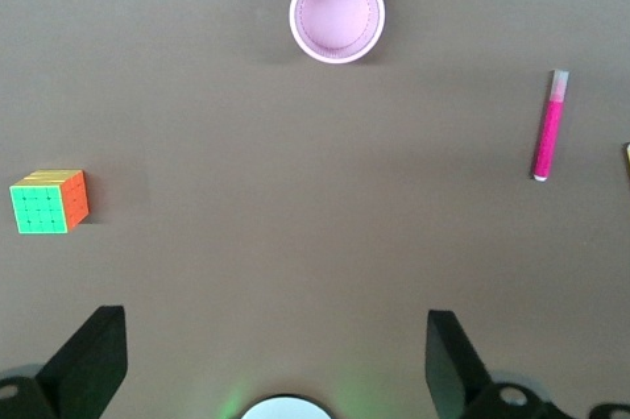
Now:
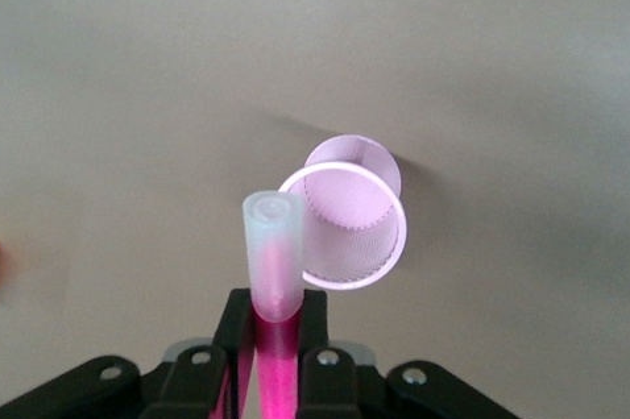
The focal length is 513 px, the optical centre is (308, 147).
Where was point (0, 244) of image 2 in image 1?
[85, 171]
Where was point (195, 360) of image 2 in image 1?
on the gripper
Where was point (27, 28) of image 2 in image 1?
out of view
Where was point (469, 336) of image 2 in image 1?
[454, 99]
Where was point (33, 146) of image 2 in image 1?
[90, 80]
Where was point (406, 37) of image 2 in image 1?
out of view
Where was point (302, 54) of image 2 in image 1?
out of view
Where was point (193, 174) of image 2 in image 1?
[219, 54]
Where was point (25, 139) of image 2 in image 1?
[82, 76]
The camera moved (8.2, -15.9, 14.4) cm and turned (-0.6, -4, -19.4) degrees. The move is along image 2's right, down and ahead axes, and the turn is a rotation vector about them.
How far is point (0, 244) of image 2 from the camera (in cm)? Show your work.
Same point in image 1: (85, 171)
Lens distortion: small
With the camera's turn undone = (85, 171) rotated by (0.6, 4, 19.4) degrees = (131, 98)
Disparity in y = 98 - 244 = -146 px
Pixels from centre = 98 - 147 = -49 px
Depth = (focal length * move down - pixels from centre * move ahead) / disparity = (513 * (-15.9) - (-49) * 14.4) / (-146) = (-8156.7 - (-705.6)) / (-146) = -7451.1 / (-146) = 51.0 cm
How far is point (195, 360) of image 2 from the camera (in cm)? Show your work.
Same point in image 1: it moves with the camera, so can't triangulate
Depth: about 11.7 cm
